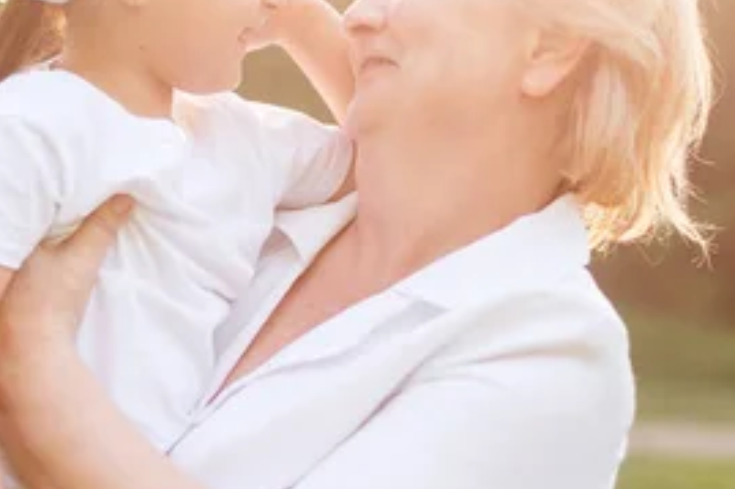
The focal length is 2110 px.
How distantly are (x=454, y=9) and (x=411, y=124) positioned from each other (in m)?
0.15

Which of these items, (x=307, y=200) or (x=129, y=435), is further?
(x=307, y=200)

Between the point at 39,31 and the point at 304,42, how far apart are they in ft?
1.50

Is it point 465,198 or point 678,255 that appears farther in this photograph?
point 678,255

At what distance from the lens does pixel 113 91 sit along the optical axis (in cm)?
258

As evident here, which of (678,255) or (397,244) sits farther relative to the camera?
(678,255)

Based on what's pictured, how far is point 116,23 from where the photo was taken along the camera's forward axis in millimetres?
2593

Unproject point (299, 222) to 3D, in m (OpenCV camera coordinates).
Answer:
(-0.09, -0.03, 2.75)

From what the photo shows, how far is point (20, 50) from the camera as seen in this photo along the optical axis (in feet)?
8.71

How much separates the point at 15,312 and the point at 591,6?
0.80 metres

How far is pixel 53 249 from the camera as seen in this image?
7.96 feet

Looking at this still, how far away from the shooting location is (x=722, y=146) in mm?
16303

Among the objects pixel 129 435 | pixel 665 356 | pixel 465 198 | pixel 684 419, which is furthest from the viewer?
pixel 665 356

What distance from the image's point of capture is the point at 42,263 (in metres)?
2.40

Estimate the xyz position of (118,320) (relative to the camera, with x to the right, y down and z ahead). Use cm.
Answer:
(-29, 9, 245)

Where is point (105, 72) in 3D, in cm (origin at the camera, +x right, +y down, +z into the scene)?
(-32, -21, 259)

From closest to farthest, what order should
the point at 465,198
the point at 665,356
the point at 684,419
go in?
the point at 465,198, the point at 684,419, the point at 665,356

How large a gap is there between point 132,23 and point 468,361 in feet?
2.00

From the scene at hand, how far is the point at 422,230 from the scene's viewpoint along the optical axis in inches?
105

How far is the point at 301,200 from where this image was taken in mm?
2847

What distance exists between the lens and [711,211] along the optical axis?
54.9 feet

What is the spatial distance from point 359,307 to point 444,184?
0.83 ft

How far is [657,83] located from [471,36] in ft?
0.80
